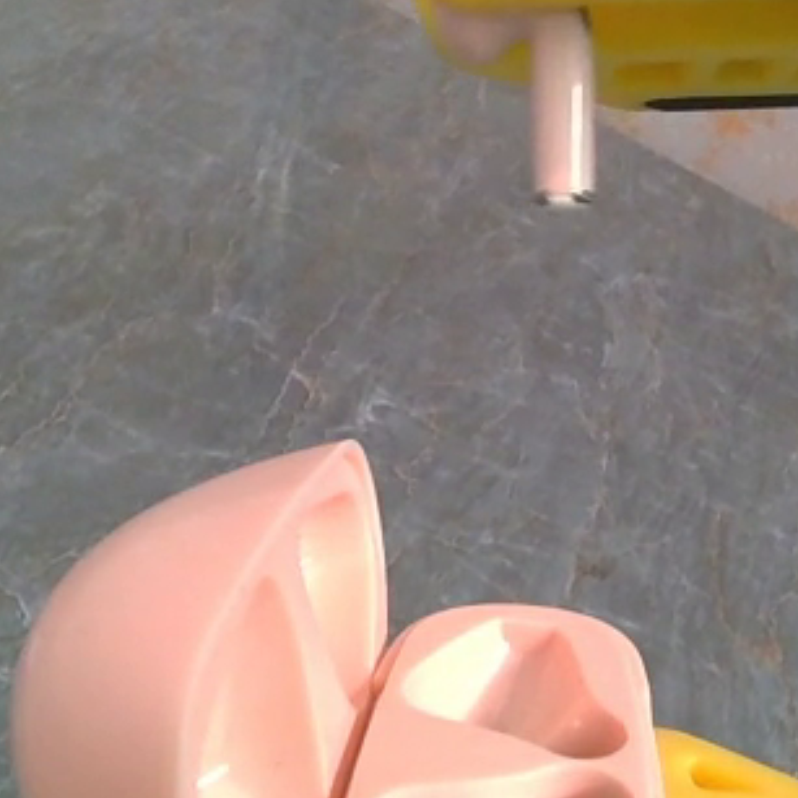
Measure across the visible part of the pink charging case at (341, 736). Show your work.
True span ~ 4.0 cm
Opposite edges: (14, 736), (651, 736)
Span in pixels = 651 - 14 = 637 px
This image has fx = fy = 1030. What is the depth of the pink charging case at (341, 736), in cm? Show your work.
Distance = focal length * true span / span in pixels = 1030 * 4.0 / 637 = 6.5 cm
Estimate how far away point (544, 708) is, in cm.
7.8
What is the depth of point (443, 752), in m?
0.065
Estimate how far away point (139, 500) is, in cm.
31.5
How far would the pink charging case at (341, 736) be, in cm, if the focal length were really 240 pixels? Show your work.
Distance = focal length * true span / span in pixels = 240 * 4.0 / 637 = 1.5 cm
